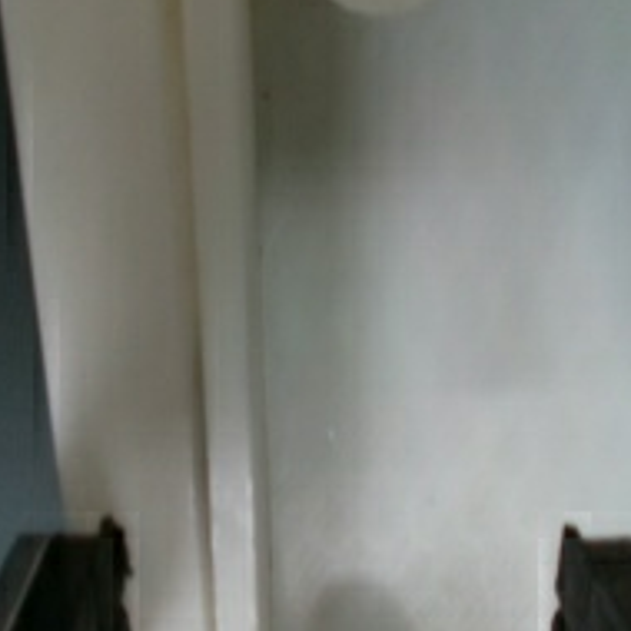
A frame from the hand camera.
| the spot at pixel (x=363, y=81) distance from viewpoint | 4 inches |
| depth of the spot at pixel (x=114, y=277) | 3 inches |
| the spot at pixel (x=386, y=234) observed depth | 4 inches |
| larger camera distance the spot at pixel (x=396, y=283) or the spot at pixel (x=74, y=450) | The spot at pixel (x=396, y=283) |
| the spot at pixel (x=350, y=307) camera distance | 4 inches |
